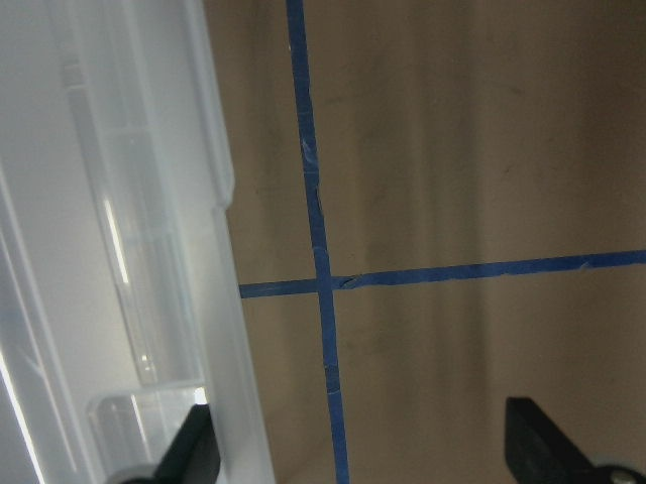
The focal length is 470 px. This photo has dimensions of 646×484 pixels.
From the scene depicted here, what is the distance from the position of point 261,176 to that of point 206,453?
19.9 centimetres

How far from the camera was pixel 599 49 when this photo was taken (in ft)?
0.919

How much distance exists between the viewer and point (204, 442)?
12.8cm

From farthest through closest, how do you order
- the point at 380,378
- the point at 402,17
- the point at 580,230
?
the point at 380,378 > the point at 580,230 > the point at 402,17

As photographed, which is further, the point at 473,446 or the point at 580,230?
the point at 473,446

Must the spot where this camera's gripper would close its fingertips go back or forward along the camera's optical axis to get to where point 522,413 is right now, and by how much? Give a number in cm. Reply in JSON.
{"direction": "back", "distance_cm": 2.6}

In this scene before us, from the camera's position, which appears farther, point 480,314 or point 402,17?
point 480,314

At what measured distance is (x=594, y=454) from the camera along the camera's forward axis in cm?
35.3

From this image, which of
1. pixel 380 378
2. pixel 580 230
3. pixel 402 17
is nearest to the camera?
pixel 402 17

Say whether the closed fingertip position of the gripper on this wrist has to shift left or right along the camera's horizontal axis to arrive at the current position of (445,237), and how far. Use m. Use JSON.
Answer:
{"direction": "right", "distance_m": 0.067}

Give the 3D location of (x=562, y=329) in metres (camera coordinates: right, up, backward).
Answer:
(0.164, -0.064, -0.327)

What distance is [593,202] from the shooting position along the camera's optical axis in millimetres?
304

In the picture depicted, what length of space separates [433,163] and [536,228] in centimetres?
8.2

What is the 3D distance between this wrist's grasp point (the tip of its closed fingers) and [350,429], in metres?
0.206

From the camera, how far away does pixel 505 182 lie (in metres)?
0.301

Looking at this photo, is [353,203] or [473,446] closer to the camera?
[353,203]

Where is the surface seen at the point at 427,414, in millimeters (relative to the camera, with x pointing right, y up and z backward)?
(73, -130, -345)

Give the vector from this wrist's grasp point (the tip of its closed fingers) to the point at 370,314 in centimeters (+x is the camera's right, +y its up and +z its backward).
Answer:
(1.8, 0.8, -16.5)

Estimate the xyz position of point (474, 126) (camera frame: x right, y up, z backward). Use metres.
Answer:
(0.091, 0.070, -0.292)

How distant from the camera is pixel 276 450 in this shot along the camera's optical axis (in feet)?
1.158

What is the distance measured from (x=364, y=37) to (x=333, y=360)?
0.708ft

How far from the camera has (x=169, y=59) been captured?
0.270 meters

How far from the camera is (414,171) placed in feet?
0.983

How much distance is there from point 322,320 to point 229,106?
15.5cm

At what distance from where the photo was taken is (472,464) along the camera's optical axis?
1.167 ft

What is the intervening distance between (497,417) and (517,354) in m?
0.053

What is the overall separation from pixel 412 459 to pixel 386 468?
2.1 cm
